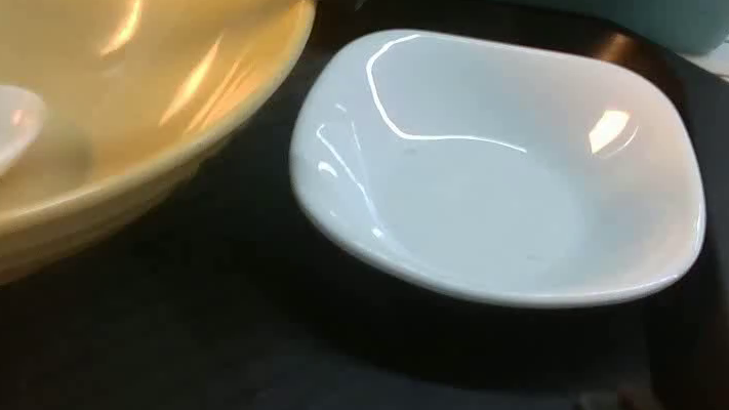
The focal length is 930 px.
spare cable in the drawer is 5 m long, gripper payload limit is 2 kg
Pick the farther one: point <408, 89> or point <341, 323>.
point <408, 89>
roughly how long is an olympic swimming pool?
50 metres
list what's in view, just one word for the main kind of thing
Bowls
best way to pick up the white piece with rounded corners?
Pinch the rim gently
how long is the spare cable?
The spare cable is 5 m long.
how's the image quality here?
Soft, with bright glare spots
